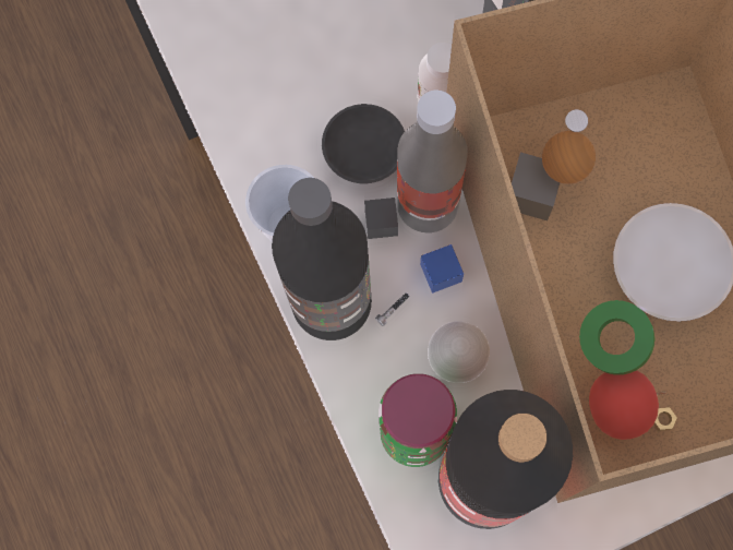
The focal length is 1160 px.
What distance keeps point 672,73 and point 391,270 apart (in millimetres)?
346

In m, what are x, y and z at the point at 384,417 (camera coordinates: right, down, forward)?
(0.014, 0.114, 0.929)

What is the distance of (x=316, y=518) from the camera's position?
5.559 feet

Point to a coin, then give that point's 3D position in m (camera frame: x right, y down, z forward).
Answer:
(576, 120), at (0.190, -0.140, 1.047)

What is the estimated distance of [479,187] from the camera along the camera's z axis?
1.02 meters

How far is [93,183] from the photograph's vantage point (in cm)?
183.8

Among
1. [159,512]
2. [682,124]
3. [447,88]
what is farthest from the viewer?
[159,512]

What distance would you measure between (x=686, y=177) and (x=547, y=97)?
0.513 ft

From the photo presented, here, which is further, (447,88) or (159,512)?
(159,512)

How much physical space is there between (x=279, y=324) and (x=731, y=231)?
2.726ft

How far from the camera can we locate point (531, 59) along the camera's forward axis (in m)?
1.03

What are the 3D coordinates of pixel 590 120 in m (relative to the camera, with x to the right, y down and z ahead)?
(0.221, -0.152, 1.138)

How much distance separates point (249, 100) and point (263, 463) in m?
0.72

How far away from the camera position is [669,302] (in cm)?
108.3

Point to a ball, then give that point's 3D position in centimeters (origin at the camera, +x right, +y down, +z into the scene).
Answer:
(568, 157), at (18.1, -10.5, 103.3)

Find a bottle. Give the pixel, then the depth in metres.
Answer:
(504, 458), 0.773 metres

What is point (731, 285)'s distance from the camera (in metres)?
1.06

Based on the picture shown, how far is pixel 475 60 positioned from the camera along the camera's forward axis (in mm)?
1005

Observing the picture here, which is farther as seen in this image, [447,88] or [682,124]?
[682,124]

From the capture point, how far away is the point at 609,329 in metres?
1.08
